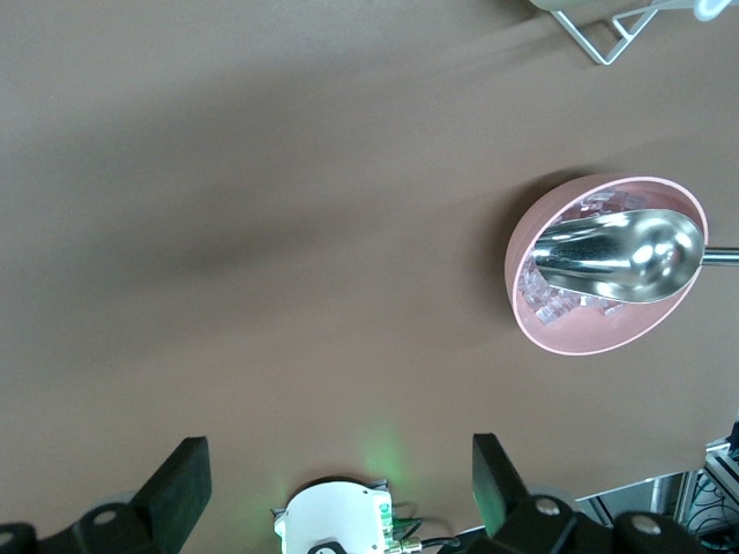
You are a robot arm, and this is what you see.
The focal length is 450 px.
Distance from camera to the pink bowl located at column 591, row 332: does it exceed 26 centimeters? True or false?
true
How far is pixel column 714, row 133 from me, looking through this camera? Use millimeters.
approximately 474 millimeters
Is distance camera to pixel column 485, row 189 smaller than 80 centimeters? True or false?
true
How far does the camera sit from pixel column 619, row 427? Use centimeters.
approximately 70.4 centimeters
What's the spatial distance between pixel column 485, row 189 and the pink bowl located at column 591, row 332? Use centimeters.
approximately 20.3 centimeters
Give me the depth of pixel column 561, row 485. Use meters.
approximately 0.761 meters
